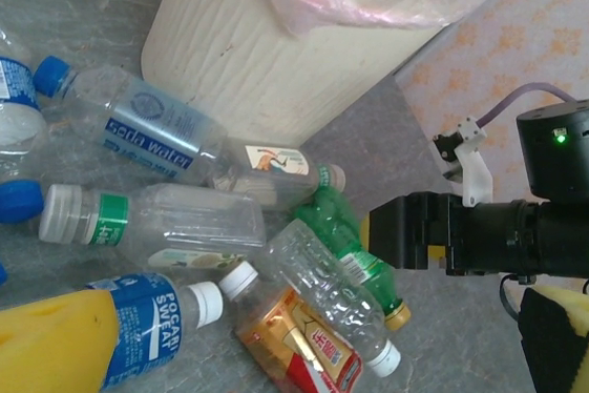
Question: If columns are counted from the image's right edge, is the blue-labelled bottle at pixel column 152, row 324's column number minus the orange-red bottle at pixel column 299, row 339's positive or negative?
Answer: positive

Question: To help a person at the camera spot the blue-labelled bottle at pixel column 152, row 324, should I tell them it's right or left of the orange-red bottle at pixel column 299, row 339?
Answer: left

